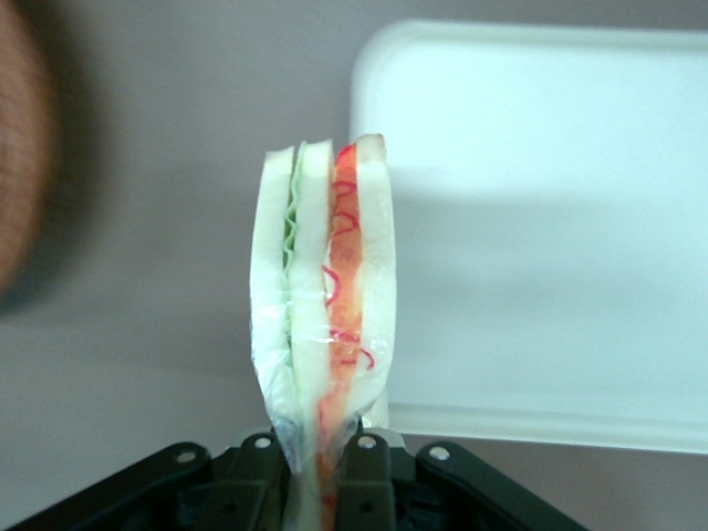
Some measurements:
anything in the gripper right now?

Yes, it's holding a sandwich in clear plastic wrap.

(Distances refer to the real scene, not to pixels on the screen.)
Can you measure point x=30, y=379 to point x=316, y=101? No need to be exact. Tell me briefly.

Between point x=30, y=379 and point x=316, y=101, the distance is 31 cm.

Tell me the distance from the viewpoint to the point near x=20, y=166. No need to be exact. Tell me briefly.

The point near x=20, y=166 is at a depth of 22 cm.

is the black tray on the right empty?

It's white, not black, but looks empty.

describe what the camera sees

A wrapped sandwich is held in a black gripper over a grey surface, with a white tray on the right and a blurry brown rounded object at the left edge.

